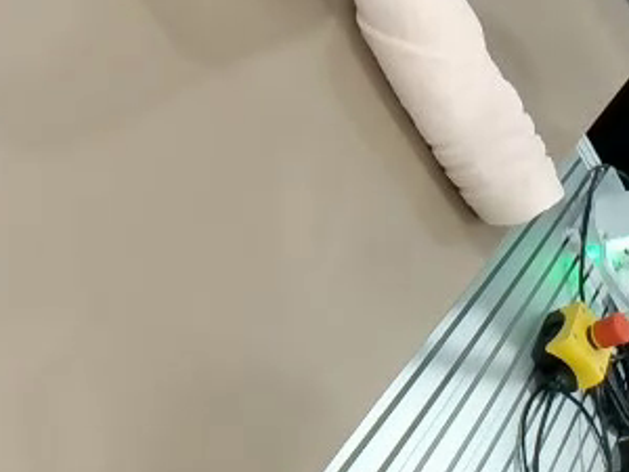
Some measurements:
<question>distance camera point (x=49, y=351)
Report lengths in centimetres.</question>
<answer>32.5</answer>
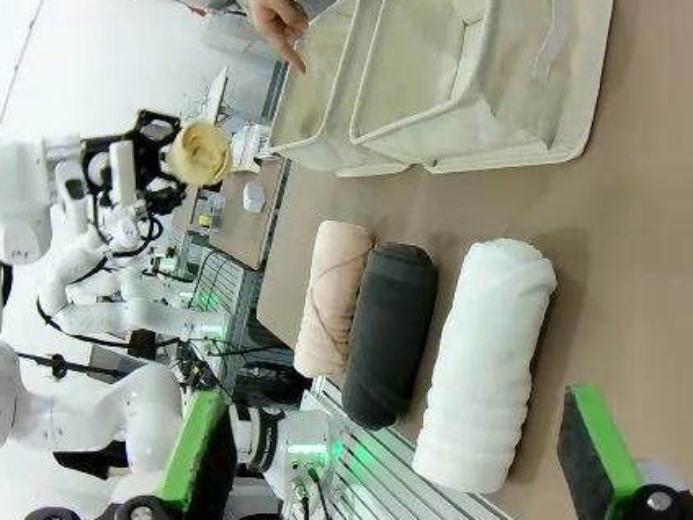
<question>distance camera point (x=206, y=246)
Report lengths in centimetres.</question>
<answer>291.7</answer>
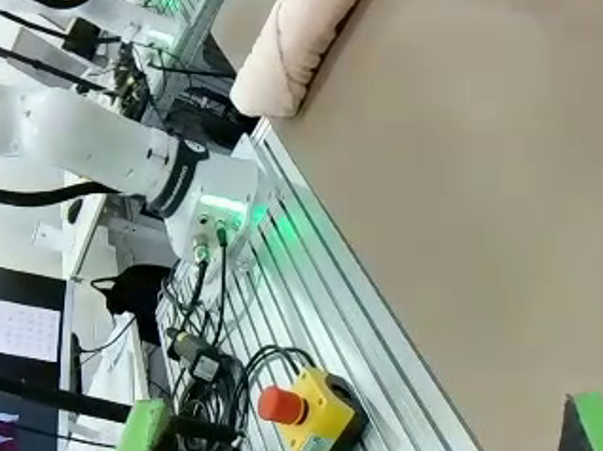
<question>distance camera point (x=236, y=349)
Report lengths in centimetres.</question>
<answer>100.6</answer>
